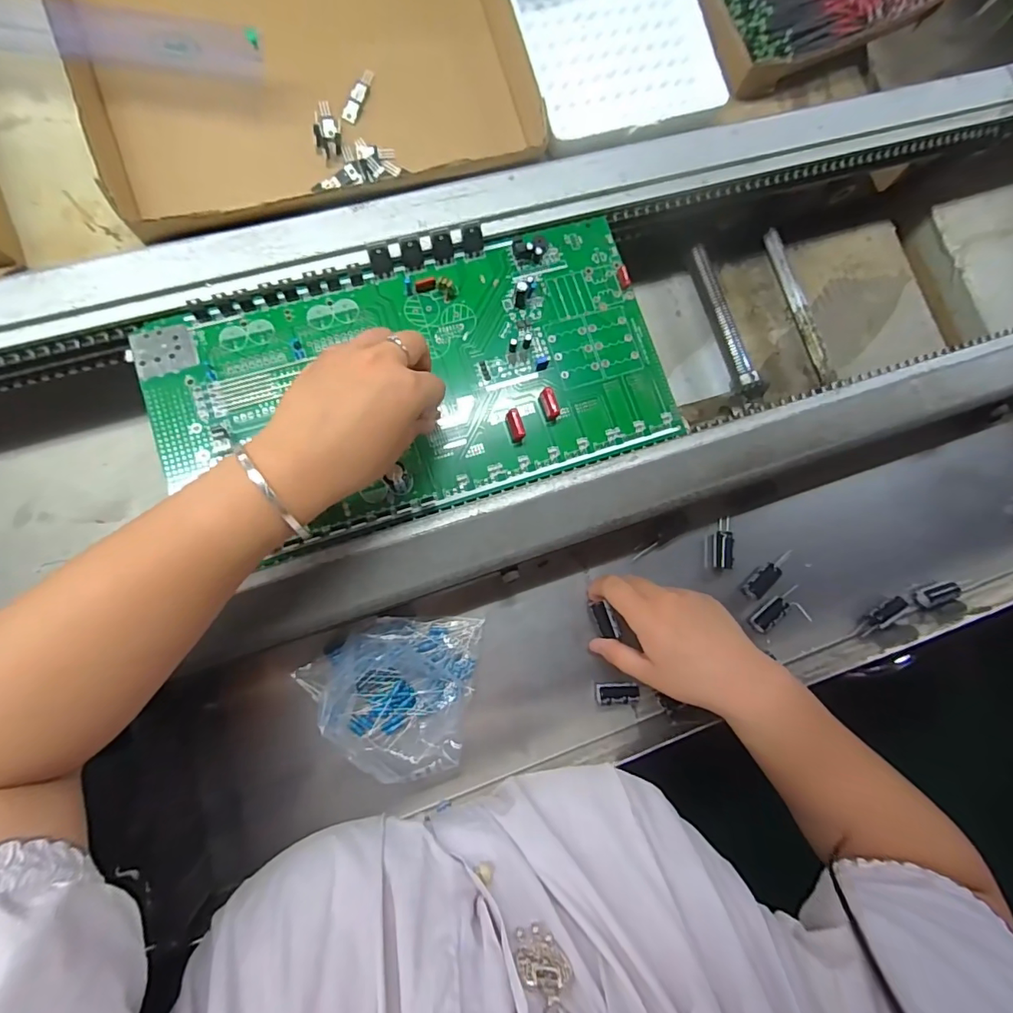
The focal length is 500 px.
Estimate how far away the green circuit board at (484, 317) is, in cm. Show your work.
Edges: (159, 458), (640, 310)
True size ≈ 36.5 cm
Size in pixels = sqrt((640 - 159)^2 + (458 - 310)^2) = 503 px
Distance from the camera = focal length * true size / size in pixels = 500 * 36.5 / 503 = 36.3 cm
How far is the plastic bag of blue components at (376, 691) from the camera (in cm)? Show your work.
Edges: (293, 676), (474, 676)
True size ≈ 13.2 cm
Size in pixels = 474 - 293 = 181 px
Distance from the camera = focal length * true size / size in pixels = 500 * 13.2 / 181 = 36.5 cm
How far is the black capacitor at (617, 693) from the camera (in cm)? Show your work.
Edges: (595, 695), (640, 694)
True size ≈ 3.5 cm
Size in pixels = sqrt((640 - 595)^2 + (695 - 694)^2) = 45 px
Distance from the camera = focal length * true size / size in pixels = 500 * 3.5 / 45 = 38.9 cm
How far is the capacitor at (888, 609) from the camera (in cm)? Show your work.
Edges: (868, 619), (904, 597)
True size ≈ 3.5 cm
Size in pixels = sqrt((904 - 868)^2 + (619 - 597)^2) = 42 px
Distance from the camera = focal length * true size / size in pixels = 500 * 3.5 / 42 = 41.7 cm
